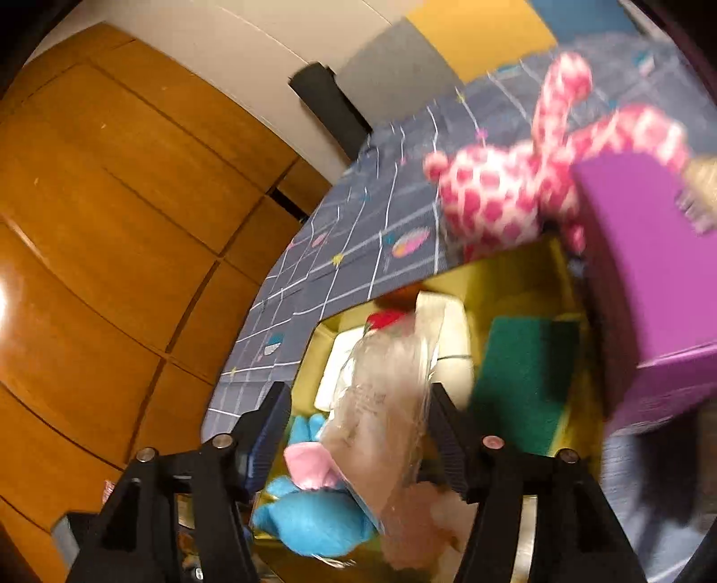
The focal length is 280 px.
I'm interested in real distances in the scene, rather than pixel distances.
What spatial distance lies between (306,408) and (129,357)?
66.0 cm

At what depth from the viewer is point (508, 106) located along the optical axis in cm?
36.4

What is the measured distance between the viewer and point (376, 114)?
0.783 meters

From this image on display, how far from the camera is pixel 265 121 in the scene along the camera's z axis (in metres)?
1.106

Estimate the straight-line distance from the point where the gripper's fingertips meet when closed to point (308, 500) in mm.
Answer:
114

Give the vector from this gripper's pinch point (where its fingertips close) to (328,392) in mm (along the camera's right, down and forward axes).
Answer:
(-31, 48, 160)

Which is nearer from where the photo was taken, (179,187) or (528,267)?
(528,267)

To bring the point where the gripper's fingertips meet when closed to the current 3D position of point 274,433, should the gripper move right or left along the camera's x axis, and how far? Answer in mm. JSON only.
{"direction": "left", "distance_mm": 30}

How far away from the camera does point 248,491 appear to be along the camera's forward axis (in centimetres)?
6.2

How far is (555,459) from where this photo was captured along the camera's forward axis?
61mm

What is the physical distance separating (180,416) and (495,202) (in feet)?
2.884

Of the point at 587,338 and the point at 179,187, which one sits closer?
the point at 587,338

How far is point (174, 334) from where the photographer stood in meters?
0.709

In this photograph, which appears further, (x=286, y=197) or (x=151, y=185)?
(x=286, y=197)

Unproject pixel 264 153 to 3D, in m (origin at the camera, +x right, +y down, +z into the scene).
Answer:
(-0.431, -0.754, 1.088)

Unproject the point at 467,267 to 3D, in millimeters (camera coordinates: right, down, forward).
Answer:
(87, -36, 202)

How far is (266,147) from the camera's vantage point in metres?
1.098

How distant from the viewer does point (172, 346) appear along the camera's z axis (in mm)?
696

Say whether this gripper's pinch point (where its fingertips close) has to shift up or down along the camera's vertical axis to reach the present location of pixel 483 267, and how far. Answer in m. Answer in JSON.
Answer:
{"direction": "up", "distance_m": 0.072}

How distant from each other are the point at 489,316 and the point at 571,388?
0.363 ft

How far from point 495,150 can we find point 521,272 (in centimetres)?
10.3

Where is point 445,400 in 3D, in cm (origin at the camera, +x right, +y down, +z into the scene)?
(3.5, 3.4, 10.1)

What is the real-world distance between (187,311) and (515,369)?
2.867ft

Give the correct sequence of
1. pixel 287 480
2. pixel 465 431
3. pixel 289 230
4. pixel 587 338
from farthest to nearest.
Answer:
pixel 289 230 > pixel 287 480 > pixel 587 338 > pixel 465 431

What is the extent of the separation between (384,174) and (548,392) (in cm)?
60.3

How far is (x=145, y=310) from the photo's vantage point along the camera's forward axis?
25.57 inches

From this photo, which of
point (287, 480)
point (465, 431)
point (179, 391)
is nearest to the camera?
point (465, 431)
